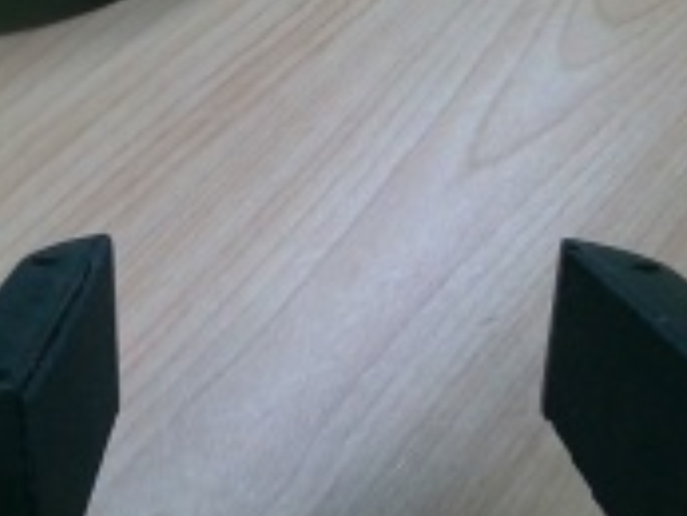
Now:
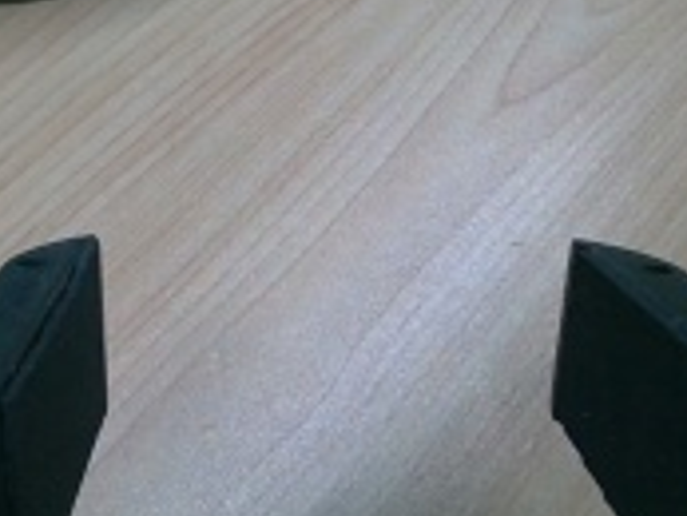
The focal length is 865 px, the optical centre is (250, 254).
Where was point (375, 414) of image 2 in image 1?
[337, 508]
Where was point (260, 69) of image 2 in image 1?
[222, 119]
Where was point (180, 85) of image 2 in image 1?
[139, 135]
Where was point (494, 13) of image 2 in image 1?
[466, 65]
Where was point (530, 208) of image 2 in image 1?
[501, 281]
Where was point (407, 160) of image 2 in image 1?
[374, 225]
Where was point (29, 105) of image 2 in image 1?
out of view
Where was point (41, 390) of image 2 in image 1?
on the gripper
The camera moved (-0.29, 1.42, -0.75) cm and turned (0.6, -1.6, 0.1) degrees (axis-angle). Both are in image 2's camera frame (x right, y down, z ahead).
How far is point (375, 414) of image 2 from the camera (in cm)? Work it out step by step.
Match in image 1: (337, 508)
Lens distortion: small
Without the rotation = (337, 508) rotated by (-0.6, 1.6, -0.1) degrees = (362, 519)
Parallax in y = 519 − 414 = 105 px
Pixels from centre = 519 − 254 = 265 px
Depth = (focal length × move down − pixels from centre × move ahead) / parallax = (865 × 1.42 − 265 × (-0.75)) / 105 = (1228.3 − (-198.75)) / 105 = 1427.05 / 105 = 13.6 cm
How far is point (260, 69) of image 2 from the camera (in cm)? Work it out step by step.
Match in image 1: (222, 119)
Lens distortion: small
Without the rotation = (222, 119) rotated by (-0.6, 1.6, -0.1) degrees = (246, 128)
Parallax in y = 128 − 69 = 59 px
Pixels from centre = 128 − 254 = -126 px
Depth = (focal length × move down − pixels from centre × move ahead) / parallax = (865 × 1.42 − (-126) × (-0.75)) / 59 = (1228.3 − 94.5) / 59 = 1133.8 / 59 = 19.2 cm
